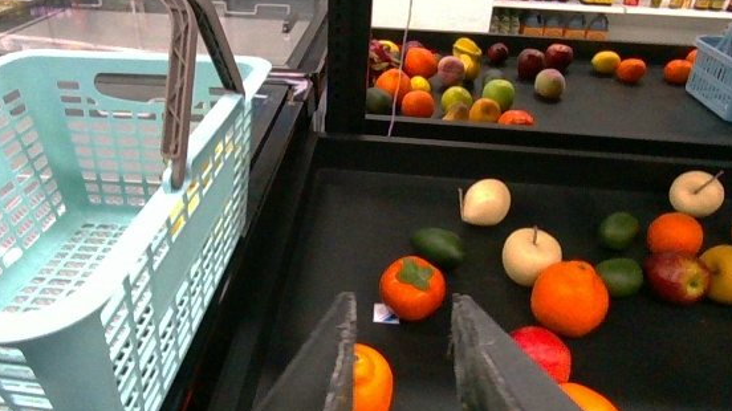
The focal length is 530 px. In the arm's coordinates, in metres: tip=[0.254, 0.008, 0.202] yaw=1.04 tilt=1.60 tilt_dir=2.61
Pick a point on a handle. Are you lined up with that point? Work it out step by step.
Handle: pixel (192, 12)
Spot straight below the gripper: below the picture
Error right in the picture ~ -0.108 m
Error up in the picture ~ 0.258 m
Picture right, in the arm's axes = (cos(yaw), sin(yaw)) = (cos(1.04), sin(1.04)) = (0.506, 0.862)
Picture up, in the arm's axes = (-sin(yaw), cos(yaw)) = (-0.862, 0.506)
Move = error right * picture right + error up * picture up = -0.108 * (0.506, 0.862) + 0.258 * (-0.862, 0.506) = (-0.277, 0.037) m
Goal = tip + move = (0.254, 0.008) + (-0.277, 0.037) = (-0.023, 0.045) m
Length of the move = sqrt((-0.277)**2 + 0.037**2) = 0.279 m
Lined up (within 0.02 m)? 0.279 >= 0.02, so no
